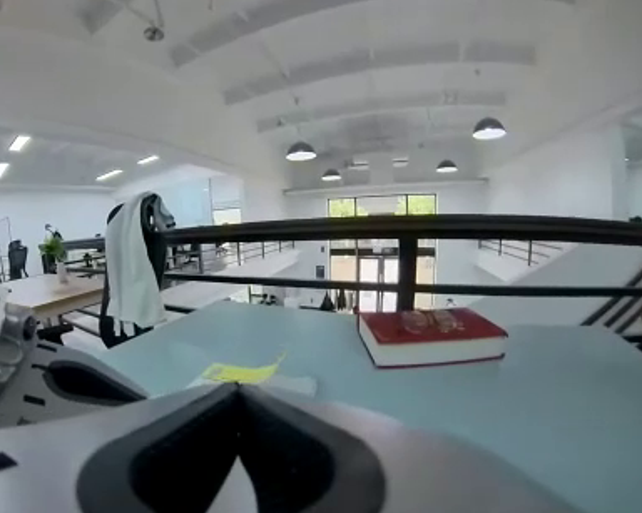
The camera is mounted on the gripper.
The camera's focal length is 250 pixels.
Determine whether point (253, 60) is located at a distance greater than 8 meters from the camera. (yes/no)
no
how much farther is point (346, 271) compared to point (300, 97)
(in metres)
roughly 2.23 meters
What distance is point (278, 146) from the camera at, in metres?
roughly 6.31 meters
